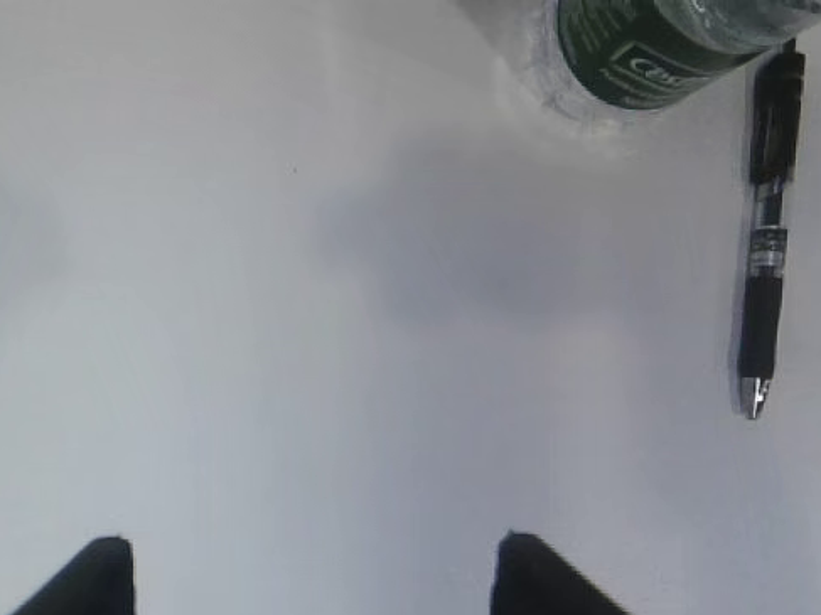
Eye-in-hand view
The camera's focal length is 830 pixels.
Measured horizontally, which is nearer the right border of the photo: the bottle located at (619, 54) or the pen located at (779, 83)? the pen
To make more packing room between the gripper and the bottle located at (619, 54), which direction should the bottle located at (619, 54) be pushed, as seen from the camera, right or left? right
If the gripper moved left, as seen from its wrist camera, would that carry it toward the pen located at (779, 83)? no
